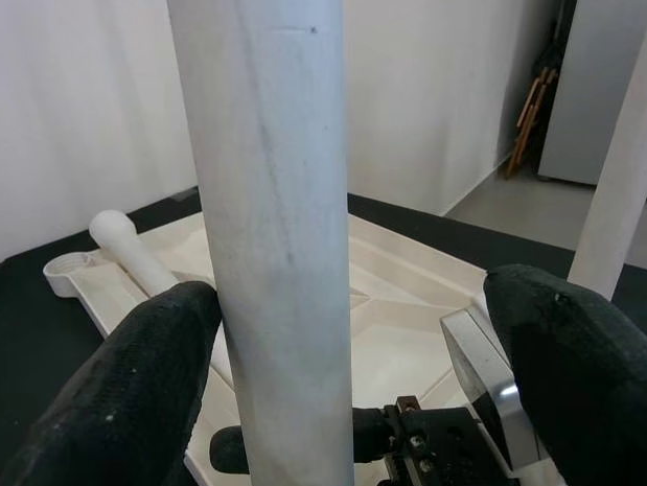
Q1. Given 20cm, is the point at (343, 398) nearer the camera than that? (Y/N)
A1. Y

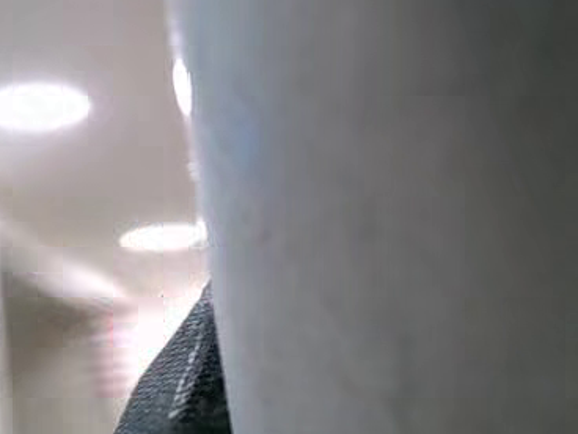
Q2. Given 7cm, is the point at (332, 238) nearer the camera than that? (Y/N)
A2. Y

